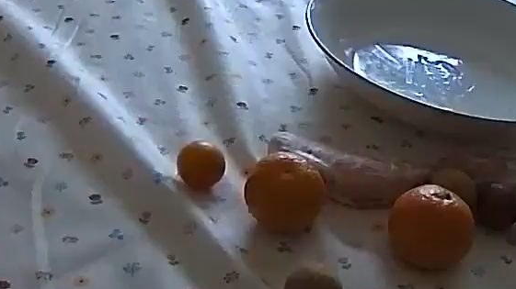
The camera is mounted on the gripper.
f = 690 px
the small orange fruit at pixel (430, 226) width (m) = 0.04
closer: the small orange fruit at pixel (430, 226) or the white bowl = small orange fruit
